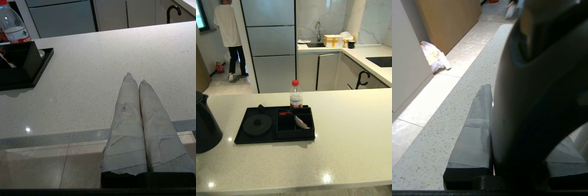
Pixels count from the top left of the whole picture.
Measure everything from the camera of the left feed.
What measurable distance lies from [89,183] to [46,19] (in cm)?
163.6

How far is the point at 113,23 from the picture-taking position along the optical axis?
6.430 feet

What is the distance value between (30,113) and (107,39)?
17.43 inches

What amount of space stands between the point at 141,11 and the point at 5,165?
6.192 ft

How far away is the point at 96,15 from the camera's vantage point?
6.276 ft

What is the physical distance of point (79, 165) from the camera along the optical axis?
1.280m

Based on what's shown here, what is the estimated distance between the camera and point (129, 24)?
1952 millimetres

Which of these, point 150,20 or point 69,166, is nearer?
point 69,166

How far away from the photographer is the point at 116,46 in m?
0.679

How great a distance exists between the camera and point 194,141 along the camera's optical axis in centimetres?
120.8

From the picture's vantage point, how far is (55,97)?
1.621 feet

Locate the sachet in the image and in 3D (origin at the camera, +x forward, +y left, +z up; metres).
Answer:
(6, 61), at (0.556, 0.261, 0.105)

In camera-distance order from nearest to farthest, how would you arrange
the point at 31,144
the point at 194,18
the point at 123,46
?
the point at 31,144
the point at 123,46
the point at 194,18

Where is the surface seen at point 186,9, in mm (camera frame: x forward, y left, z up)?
(1025, -545, 551)

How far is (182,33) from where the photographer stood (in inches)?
26.73

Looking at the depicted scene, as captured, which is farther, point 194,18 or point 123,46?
point 194,18

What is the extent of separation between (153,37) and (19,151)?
52.30 inches

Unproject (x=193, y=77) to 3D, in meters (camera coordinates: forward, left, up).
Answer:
(0.452, -0.260, 0.056)
